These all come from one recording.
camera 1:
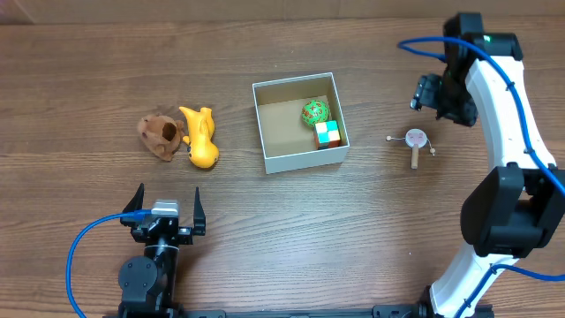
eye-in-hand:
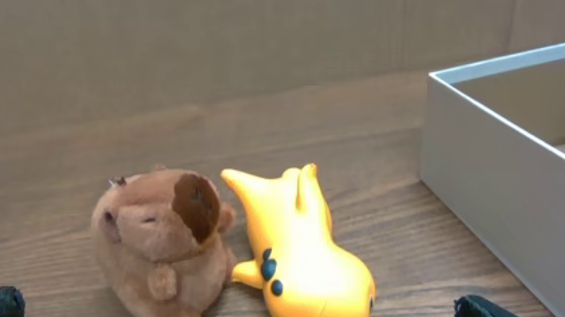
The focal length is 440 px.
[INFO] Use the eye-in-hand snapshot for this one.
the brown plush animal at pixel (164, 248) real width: 10 cm
